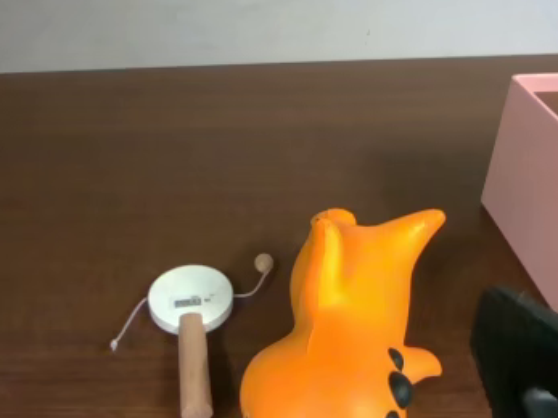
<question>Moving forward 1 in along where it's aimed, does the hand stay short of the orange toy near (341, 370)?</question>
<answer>Yes</answer>
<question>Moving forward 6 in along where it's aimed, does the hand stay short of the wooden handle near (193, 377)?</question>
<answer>No</answer>
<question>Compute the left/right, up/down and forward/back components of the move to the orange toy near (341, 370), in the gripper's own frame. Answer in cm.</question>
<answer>4.5 cm right; 10.4 cm down; 7.3 cm forward</answer>
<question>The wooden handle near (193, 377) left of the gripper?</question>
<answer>Yes</answer>
